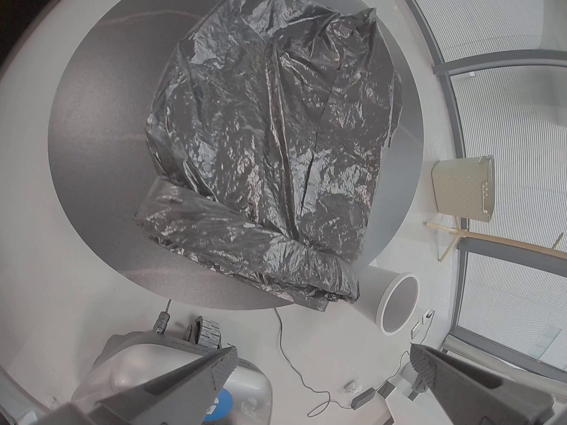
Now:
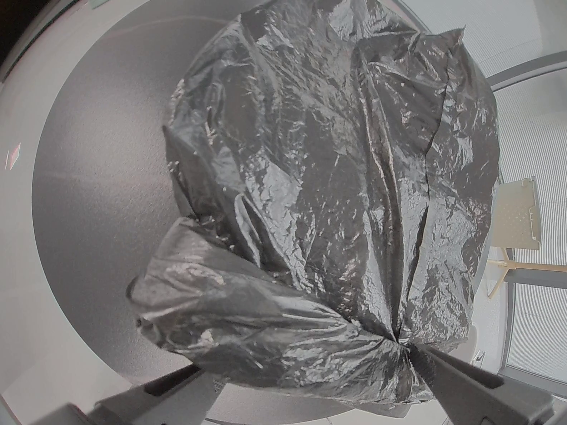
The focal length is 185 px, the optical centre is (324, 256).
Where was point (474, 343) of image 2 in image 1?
[415, 296]
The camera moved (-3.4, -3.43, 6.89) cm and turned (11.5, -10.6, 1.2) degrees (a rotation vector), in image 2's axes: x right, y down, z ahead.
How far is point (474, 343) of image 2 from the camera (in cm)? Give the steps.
Same point in image 1: (415, 296)
Lens distortion: too large to triangulate
Estimated depth ≈ 47.0 cm
